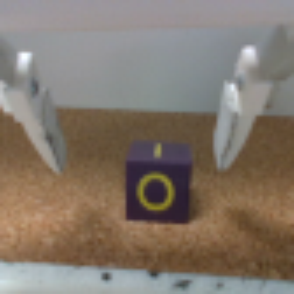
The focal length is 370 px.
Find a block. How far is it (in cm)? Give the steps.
Location: (155, 187)
Opposite edges: (127, 182), (187, 182)
Span in the image = 187 - 127 = 60 px
True span ≈ 3.2 cm
Depth = focal length × true span / span in the image = 370 × 3.2 / 60 = 19.7 cm
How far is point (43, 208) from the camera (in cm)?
21.7
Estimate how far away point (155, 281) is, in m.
0.17
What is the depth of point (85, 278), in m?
0.17
